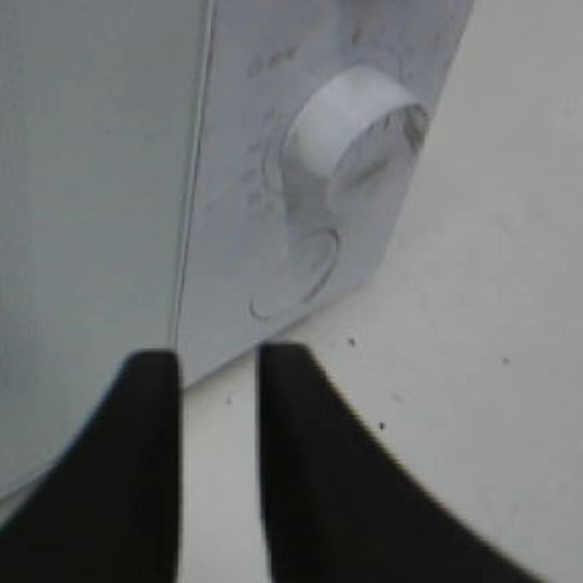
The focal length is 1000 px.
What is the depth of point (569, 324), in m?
0.36
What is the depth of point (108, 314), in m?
0.26
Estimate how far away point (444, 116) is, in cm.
43.6
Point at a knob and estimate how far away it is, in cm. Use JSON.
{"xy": [355, 138], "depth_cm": 25.5}
